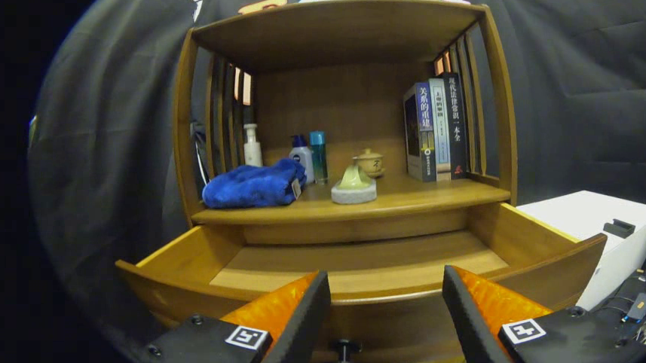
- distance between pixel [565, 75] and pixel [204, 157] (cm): 199
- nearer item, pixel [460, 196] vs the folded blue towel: pixel [460, 196]
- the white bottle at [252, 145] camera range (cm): 63
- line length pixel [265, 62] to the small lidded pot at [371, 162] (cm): 43
